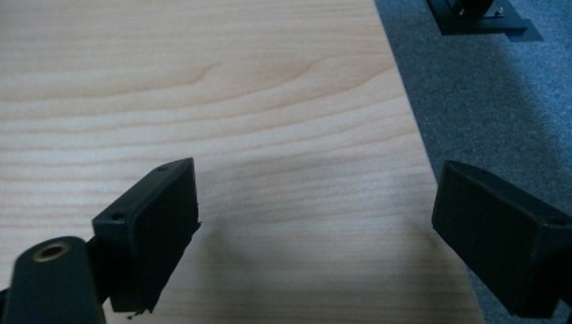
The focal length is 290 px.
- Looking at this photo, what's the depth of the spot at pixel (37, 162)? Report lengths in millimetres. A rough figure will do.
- 123 millimeters
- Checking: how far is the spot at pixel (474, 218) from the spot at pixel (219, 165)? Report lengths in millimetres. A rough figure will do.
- 89 millimeters
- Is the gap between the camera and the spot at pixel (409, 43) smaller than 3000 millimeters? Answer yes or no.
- yes
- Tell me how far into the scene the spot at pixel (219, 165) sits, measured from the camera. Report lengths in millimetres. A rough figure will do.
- 120 millimeters
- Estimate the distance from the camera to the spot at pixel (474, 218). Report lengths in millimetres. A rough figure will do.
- 76 millimeters
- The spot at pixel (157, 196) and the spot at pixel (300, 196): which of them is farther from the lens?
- the spot at pixel (300, 196)
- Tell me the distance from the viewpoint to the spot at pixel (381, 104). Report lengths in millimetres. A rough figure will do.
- 133 millimeters
